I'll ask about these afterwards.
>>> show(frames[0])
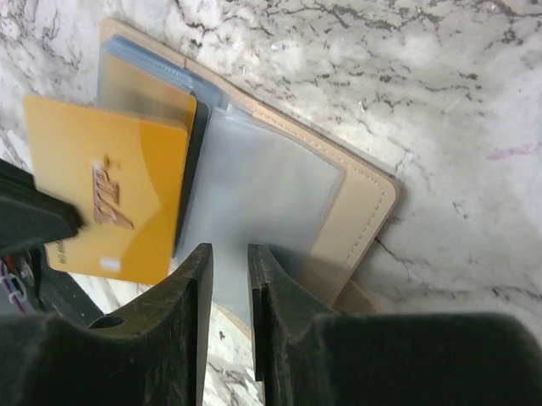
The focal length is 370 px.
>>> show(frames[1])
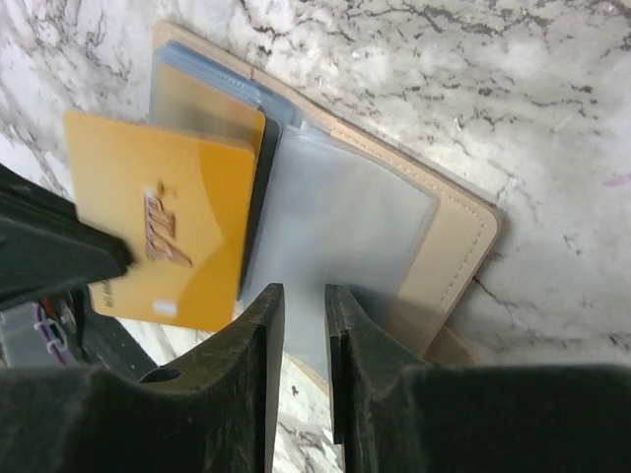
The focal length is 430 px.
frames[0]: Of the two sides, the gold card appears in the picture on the left.
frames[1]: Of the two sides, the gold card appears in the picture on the left.
